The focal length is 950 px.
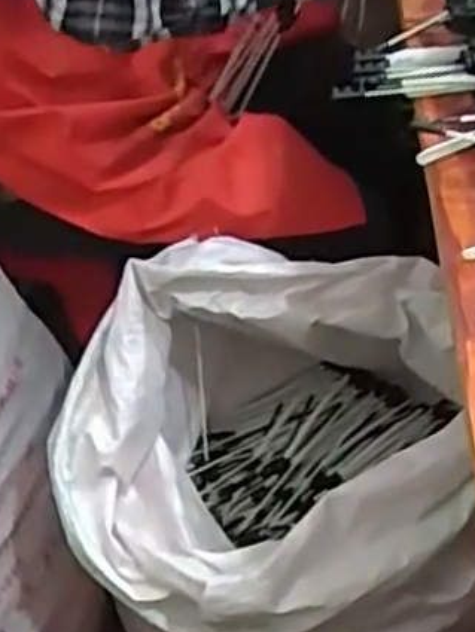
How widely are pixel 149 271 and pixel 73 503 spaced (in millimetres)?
197

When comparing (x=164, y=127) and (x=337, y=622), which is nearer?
(x=337, y=622)

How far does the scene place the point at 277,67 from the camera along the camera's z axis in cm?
100.8

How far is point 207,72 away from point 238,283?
0.316m

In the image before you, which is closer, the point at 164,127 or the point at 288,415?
the point at 164,127

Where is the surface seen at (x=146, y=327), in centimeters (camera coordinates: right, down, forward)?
(-7.3, 1.0, 79.6)

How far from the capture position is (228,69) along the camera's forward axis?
1004 millimetres

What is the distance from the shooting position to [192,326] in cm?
90.5

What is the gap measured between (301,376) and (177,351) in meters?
0.184

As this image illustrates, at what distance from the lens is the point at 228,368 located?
1.010 m

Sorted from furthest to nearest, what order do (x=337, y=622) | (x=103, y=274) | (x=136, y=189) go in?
(x=103, y=274), (x=136, y=189), (x=337, y=622)

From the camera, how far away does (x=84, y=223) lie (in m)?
0.865

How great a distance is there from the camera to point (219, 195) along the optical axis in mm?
871

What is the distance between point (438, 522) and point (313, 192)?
34.6cm

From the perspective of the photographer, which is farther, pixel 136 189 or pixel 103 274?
pixel 103 274

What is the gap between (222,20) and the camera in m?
0.652

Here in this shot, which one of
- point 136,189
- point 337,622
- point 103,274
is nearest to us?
point 337,622

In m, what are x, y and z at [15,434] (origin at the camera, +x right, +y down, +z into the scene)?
(-0.198, 0.108, 0.886)

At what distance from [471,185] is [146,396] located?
35.3 cm

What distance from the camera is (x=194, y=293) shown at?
0.800m

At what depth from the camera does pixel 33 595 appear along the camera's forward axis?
94.7 centimetres

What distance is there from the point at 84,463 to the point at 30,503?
0.524ft

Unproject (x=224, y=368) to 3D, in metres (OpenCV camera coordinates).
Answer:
(-0.013, 0.055, 1.007)
